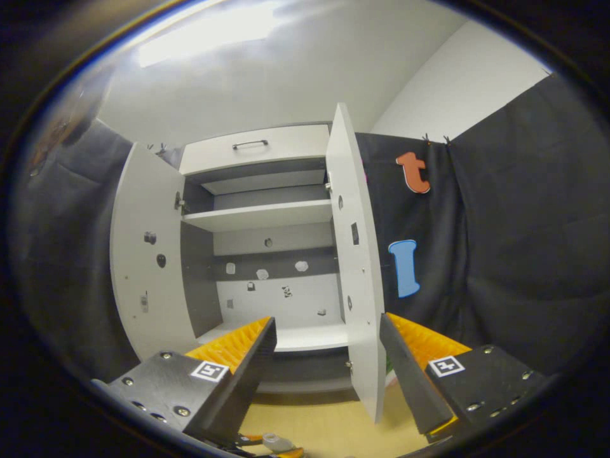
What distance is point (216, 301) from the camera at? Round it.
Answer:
About 28 inches.
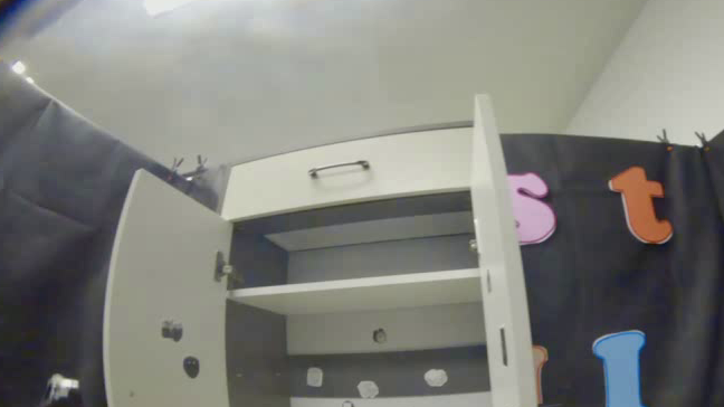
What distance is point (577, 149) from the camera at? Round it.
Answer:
About 36 inches.
